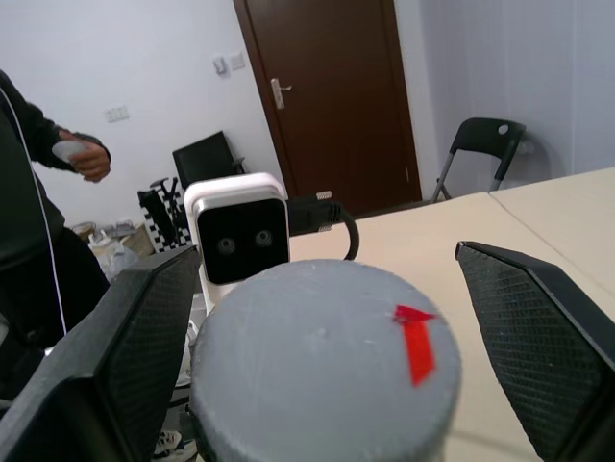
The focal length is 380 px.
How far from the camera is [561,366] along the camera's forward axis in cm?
6.4

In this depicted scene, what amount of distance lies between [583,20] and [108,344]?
111.5 cm

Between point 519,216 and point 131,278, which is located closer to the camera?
point 131,278

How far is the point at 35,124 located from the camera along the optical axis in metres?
0.801

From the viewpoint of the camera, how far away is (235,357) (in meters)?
0.071

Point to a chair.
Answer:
(486, 145)

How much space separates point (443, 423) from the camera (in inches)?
2.53

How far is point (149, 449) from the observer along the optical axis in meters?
0.066

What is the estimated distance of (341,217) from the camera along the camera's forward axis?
0.200m

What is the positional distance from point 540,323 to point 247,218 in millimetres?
122

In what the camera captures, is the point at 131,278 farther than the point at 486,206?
No

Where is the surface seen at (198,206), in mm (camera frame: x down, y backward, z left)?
(-10, -161, 44)

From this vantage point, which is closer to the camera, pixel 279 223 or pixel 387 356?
pixel 387 356

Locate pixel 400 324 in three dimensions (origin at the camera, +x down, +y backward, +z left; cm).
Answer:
(1.9, -7.4, -1.9)

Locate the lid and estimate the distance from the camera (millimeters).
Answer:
[321, 355], 66 millimeters

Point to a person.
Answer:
(37,192)

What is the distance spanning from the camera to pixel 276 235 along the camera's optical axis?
176 millimetres

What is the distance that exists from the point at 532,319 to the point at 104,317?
0.252 feet

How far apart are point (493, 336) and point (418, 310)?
1.9 cm

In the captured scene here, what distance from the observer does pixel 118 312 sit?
6.4 centimetres
